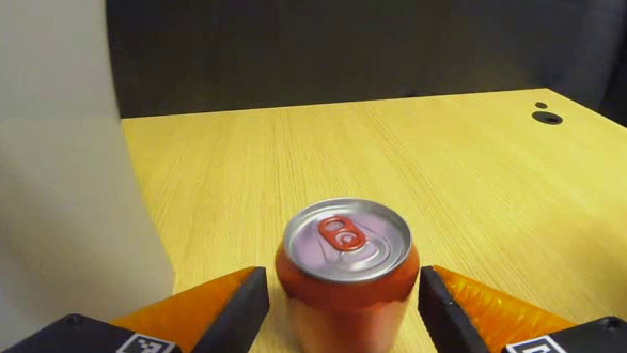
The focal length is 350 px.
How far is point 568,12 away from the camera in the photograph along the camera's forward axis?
44.4cm

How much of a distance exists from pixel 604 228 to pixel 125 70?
2.176ft

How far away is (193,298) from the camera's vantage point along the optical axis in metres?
0.120

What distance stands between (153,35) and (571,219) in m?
0.583

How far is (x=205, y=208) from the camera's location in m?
0.332

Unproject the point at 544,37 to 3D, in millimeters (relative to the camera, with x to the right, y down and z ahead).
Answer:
(434, -279, 483)

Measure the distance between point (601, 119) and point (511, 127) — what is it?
247 millimetres

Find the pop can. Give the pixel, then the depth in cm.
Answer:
[348, 281], 12.2 cm

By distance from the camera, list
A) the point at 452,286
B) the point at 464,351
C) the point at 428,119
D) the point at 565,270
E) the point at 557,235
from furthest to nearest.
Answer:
the point at 428,119 > the point at 557,235 > the point at 565,270 > the point at 452,286 > the point at 464,351

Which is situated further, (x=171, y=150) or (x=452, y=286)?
(x=171, y=150)

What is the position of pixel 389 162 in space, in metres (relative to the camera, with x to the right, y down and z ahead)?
(0.089, -0.018, 0.396)

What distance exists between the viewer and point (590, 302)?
7.71 inches

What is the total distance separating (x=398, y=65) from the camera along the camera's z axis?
49.7 cm

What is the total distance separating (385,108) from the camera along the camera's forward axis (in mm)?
517

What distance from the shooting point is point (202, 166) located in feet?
1.296

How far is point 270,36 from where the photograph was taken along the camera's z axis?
436 millimetres

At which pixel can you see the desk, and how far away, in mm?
(497, 183), 347 mm

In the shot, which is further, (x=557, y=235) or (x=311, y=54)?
(x=311, y=54)

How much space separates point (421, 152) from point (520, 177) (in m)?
0.130
